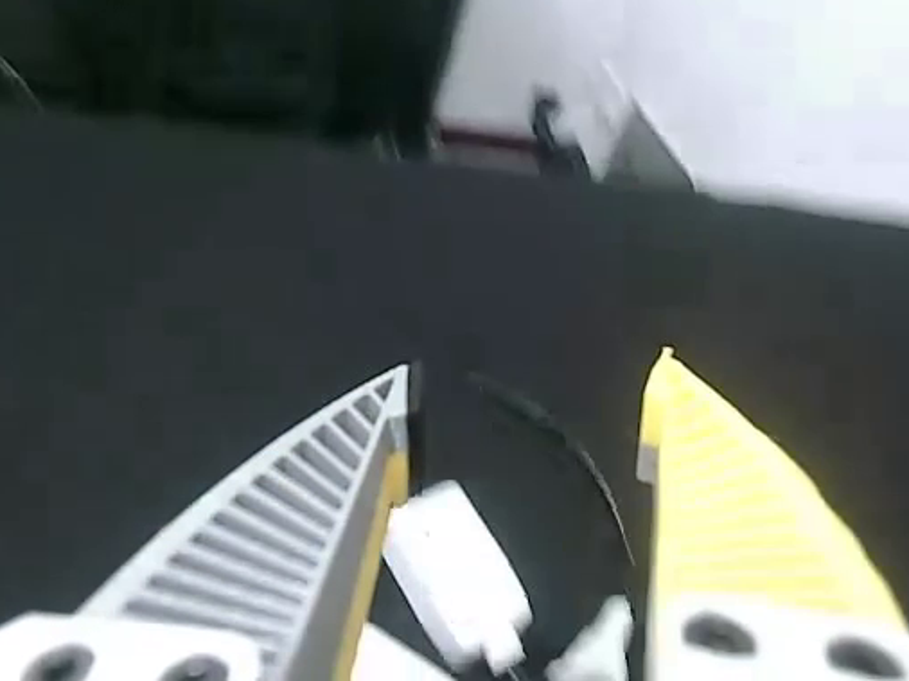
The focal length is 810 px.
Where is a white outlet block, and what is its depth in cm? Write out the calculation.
Position in the image: (455, 575)
Endpoints: (413, 610), (505, 557)
Apparent size = √((505 − 413)² + (610 − 557)²) = 106 px
Actual size ≈ 3.3 cm
Distance = focal length × actual size / apparent size = 810 × 3.3 / 106 = 25.2 cm
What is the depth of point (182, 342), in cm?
32.2
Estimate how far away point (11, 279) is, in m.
0.327
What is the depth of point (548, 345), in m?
0.370
